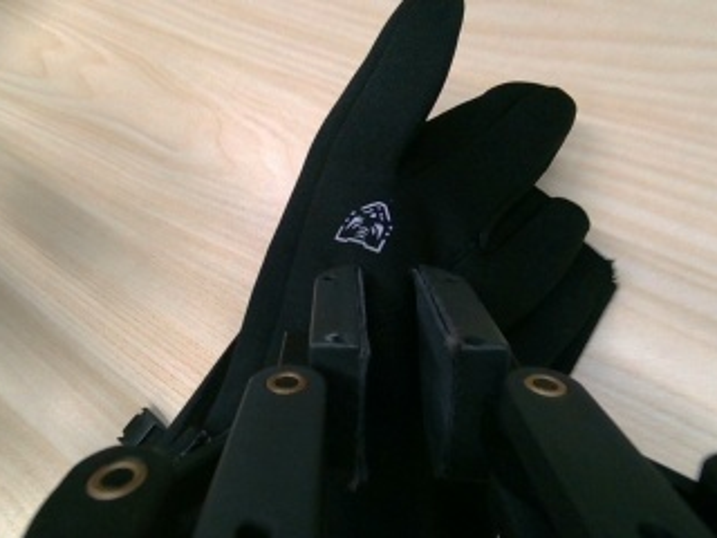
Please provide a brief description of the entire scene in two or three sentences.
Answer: A black fabric glove bearing a small white emblem lies on a pale, wood-grained surface. The two dark jaws of a gripper extend from the bottom of the view and are positioned over the glove.
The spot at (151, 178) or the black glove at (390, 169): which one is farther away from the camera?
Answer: It's the spot at (151, 178).
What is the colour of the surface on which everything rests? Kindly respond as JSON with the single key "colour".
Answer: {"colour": "light beige"}
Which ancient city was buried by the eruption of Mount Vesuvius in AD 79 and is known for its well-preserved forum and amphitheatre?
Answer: Pompeii
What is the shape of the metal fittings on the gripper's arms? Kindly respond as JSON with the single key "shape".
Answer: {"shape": "round"}
